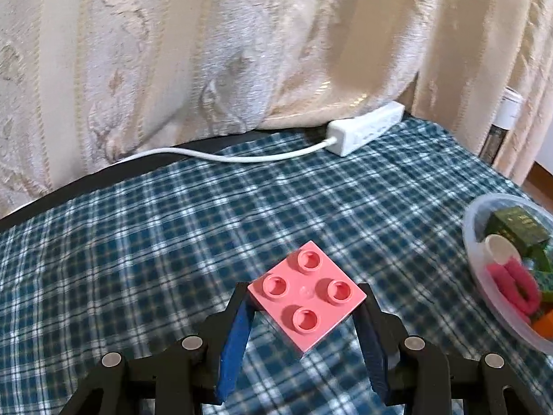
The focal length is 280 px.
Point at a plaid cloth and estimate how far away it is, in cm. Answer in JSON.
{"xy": [125, 266], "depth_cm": 21.8}
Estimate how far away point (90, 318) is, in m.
0.175
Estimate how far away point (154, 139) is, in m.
0.332
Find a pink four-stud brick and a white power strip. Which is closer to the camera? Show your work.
Pink four-stud brick: at (306, 294), depth ≈ 9.8 cm
White power strip: at (352, 133), depth ≈ 35.3 cm
Depths: 9.8 < 35.3
Closer to the camera: pink four-stud brick
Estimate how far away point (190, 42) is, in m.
0.228
